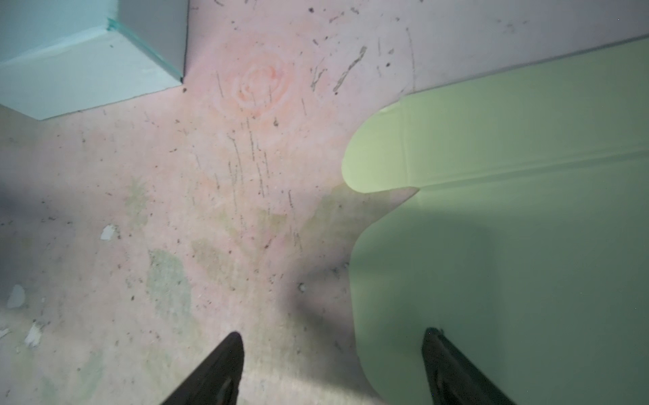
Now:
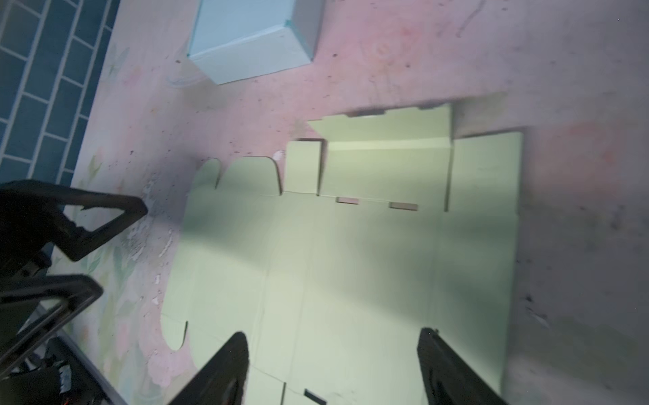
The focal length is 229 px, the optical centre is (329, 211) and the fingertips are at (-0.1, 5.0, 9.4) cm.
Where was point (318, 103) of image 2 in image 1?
[162, 159]
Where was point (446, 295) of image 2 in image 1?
out of view
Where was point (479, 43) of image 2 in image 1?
[358, 107]
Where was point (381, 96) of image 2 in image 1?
[242, 163]
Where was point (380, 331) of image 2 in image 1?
out of view
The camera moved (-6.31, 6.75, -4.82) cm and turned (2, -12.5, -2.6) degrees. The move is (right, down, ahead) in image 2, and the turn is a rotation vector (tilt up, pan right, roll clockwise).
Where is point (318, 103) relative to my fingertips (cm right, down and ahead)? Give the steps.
Same point in image 1: (162, 159)
Lens distortion: small
With the camera's turn undone = (162, 159) rotated by (-2, 12.5, 2.6) degrees = (232, 167)
Disparity in x = 232 − 318 = -86 px
Pixels from centre = 232 − 329 = -97 px
Depth = (focal length × move right − pixels from centre × move ahead) ÷ disparity = (229 × (-6.31) − (-97) × (-4.82)) ÷ (-86) = (-1444.99 − 467.54) ÷ (-86) = -1912.53 ÷ (-86) = 22.2 cm
Right of the camera ≈ -1.1 cm
Down from the camera ≈ -9.9 cm
Offset = (right, down, depth) − fingertips = (-1.1, -9.9, 22.2) − (-0.1, 5.0, 9.4) = (-1.0, -14.9, 12.8) cm
Would closing now pinch that exact spot? no
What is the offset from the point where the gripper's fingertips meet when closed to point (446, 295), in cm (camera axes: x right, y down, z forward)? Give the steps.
Same point in image 1: out of view, so can't triangulate
Estimated depth ≈ 14.9 cm
Right of the camera ≈ 7.6 cm
Down from the camera ≈ 5.1 cm
Offset = (right, down, depth) − fingertips = (7.6, 5.1, 14.9) − (-0.1, 5.0, 9.4) = (7.7, 0.1, 5.5) cm
Would closing now pinch that exact spot? no
